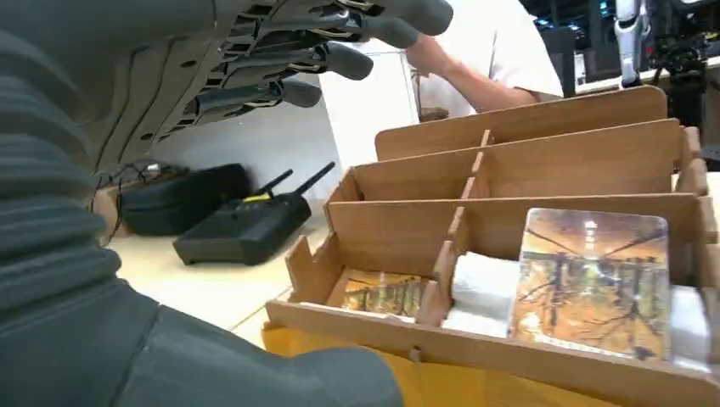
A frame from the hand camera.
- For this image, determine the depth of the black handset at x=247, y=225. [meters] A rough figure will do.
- about 0.49 m
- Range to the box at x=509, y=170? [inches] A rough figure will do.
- about 9 in
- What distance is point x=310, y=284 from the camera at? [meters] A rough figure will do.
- about 0.24 m
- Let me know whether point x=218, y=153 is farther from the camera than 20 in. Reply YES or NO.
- YES
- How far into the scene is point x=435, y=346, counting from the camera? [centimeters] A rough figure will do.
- about 15 cm
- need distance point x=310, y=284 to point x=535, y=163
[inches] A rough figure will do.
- about 6 in
